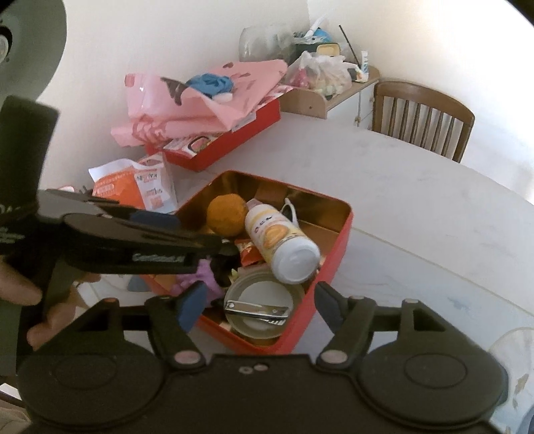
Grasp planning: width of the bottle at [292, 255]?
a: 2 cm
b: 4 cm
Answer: b
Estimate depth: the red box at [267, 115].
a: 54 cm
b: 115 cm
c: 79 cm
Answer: a
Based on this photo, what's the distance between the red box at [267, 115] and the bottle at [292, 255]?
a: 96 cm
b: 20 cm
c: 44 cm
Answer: c
